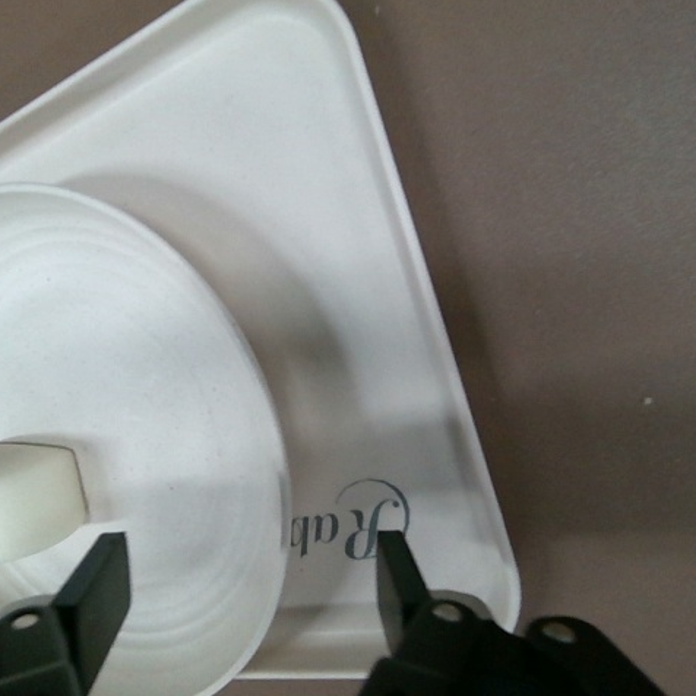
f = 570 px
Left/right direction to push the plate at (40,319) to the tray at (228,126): right.
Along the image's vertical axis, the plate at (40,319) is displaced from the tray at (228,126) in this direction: down.
